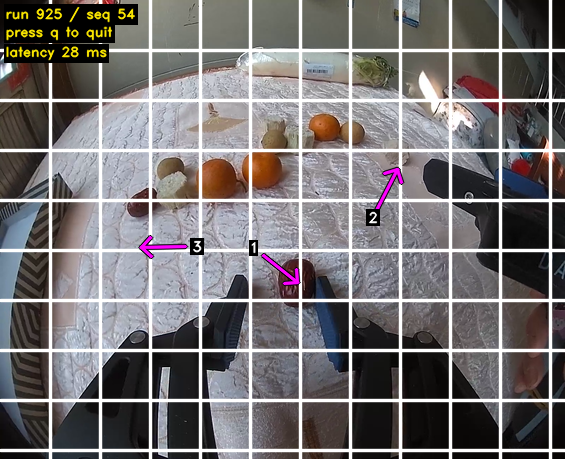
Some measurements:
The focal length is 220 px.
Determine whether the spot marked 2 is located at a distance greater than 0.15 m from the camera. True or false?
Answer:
True
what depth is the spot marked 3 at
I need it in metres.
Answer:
About 0.14 m
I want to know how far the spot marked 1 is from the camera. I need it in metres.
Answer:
About 0.11 m
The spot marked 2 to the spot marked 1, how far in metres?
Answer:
About 0.17 m
